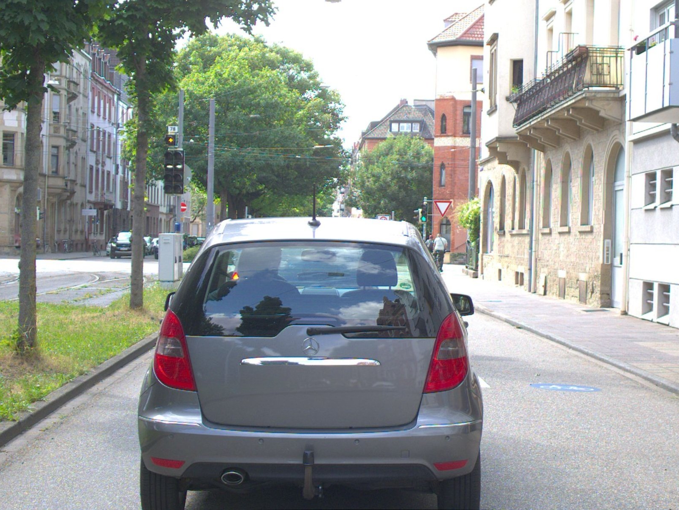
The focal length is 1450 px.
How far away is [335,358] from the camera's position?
23.0 feet

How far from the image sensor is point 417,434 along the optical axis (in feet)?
23.2

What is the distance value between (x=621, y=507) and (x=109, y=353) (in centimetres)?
881

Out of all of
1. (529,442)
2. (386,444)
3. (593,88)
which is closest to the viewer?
(386,444)

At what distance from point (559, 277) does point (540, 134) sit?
4.16 metres

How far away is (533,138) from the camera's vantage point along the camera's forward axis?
40.7 m

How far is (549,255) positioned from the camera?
136ft

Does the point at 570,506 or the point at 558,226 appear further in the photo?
the point at 558,226

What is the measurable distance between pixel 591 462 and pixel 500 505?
194 centimetres

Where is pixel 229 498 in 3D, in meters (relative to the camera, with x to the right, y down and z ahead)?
(-0.58, 1.28, 7.72)

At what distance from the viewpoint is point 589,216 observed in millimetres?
35369

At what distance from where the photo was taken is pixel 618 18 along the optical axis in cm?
3218

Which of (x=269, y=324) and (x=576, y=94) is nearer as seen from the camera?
(x=269, y=324)

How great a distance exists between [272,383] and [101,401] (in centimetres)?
633

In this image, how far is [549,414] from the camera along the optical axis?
1289 centimetres

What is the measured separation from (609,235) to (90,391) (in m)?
21.1

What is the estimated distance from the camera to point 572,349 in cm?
2109

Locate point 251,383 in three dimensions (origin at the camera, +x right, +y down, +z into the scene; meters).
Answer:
(-0.43, 0.62, 7.09)

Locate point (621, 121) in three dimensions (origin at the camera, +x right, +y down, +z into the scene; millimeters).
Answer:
(6137, -2875, 31532)

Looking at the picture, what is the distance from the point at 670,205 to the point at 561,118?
360 inches

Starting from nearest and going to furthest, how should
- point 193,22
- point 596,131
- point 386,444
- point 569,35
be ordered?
point 386,444 → point 193,22 → point 596,131 → point 569,35

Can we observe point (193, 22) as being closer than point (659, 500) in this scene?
No

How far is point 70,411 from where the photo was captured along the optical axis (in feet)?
40.6
